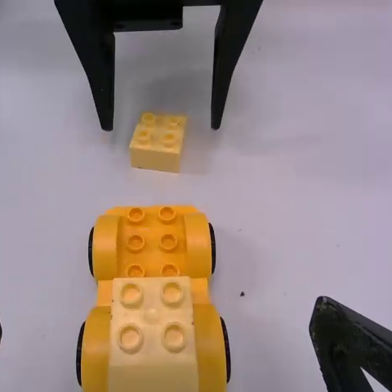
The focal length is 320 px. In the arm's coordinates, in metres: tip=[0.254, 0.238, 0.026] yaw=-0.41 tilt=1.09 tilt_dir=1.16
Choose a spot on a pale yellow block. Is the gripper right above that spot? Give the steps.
Pale yellow block: pixel (153, 326)
Going straight down, the gripper lands at: (156, 338)
Gap right in the picture ~ -0.002 m
Gap up in the picture ~ 0.004 m
Picture right, in the arm's axes = (cos(yaw), sin(yaw)) = (cos(-0.41), sin(-0.41)) = (0.917, -0.399)
Picture up, in the arm's axes = (-sin(yaw), cos(yaw)) = (0.399, 0.917)
Move = gap right * picture right + gap up * picture up = -0.002 * (0.917, -0.399) + 0.004 * (0.399, 0.917) = (0.000, 0.004) m
Goal = tip + move = (0.254, 0.238) + (0.000, 0.004) = (0.254, 0.242) m
Length of the move = sqrt(0.000**2 + 0.004**2) = 0.004 m
Lined up (within 0.02 m)? 0.004 < 0.02, so yes
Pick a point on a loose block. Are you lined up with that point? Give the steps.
Loose block: pixel (158, 143)
Going straight down, the gripper lands at: (156, 338)
Gap right in the picture ~ 0.001 m
Gap up in the picture ~ 0.117 m
Picture right, in the arm's axes = (cos(yaw), sin(yaw)) = (cos(-0.41), sin(-0.41)) = (0.917, -0.399)
Picture up, in the arm's axes = (-sin(yaw), cos(yaw)) = (0.399, 0.917)
Move = gap right * picture right + gap up * picture up = 0.001 * (0.917, -0.399) + 0.117 * (0.399, 0.917) = (0.048, 0.107) m
Goal = tip + move = (0.254, 0.238) + (0.048, 0.107) = (0.302, 0.345) m
Length of the move = sqrt(0.048**2 + 0.107**2) = 0.117 m
Lined up (within 0.02 m)? 0.117 >= 0.02, so no
